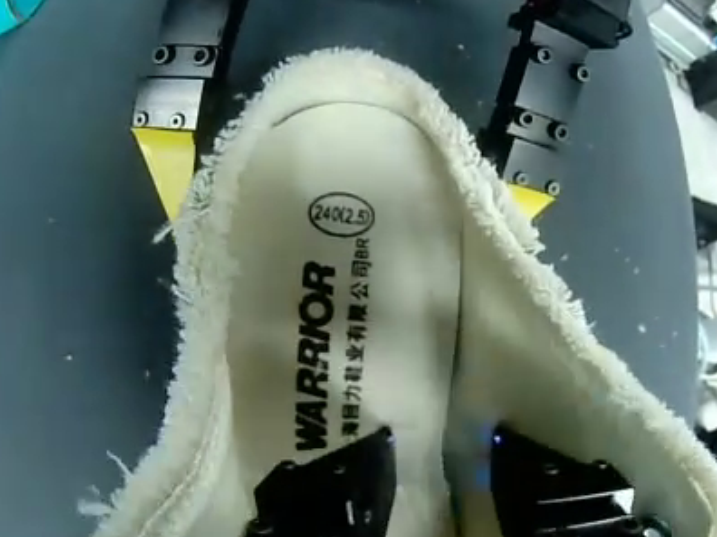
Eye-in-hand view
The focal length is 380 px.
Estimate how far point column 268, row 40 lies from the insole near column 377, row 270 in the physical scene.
104 millimeters.
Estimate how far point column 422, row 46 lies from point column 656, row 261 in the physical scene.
165 millimeters.
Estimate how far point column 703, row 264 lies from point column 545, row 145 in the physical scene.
1089 millimeters.
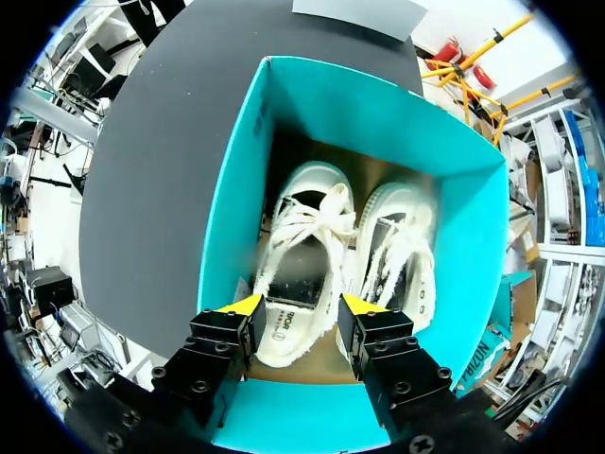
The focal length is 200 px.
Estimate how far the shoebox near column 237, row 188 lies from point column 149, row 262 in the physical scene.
237 millimeters.
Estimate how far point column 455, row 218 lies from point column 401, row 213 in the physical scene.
97 millimeters.
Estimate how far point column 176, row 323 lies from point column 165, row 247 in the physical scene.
128 millimeters.
